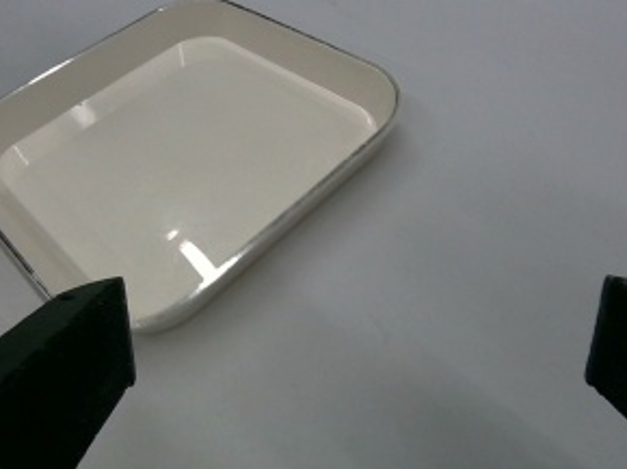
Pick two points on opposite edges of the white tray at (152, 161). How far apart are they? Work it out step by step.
Actual size ≈ 15.1 cm
Opposite edges: (21, 263), (306, 37)
Size in the image = √((306 - 21)² + (263 - 37)²) = 364 px
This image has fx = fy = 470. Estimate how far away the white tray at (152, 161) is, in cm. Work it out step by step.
Distance from the camera = focal length · actual size / size in the image = 470 · 15.1 / 364 = 19.5 cm
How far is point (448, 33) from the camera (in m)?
0.23
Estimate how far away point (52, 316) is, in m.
0.07
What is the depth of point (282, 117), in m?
0.21
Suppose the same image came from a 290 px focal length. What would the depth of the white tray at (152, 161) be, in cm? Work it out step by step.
Distance from the camera = focal length · actual size / size in the image = 290 · 15.1 / 364 = 12.0 cm
